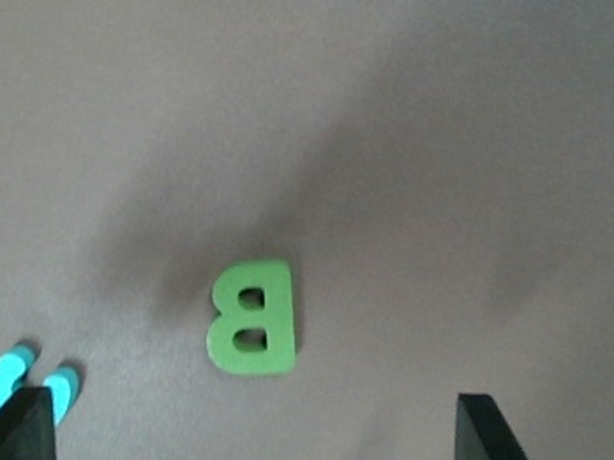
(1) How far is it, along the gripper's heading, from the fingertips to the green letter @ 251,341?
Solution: 1.4in ahead.
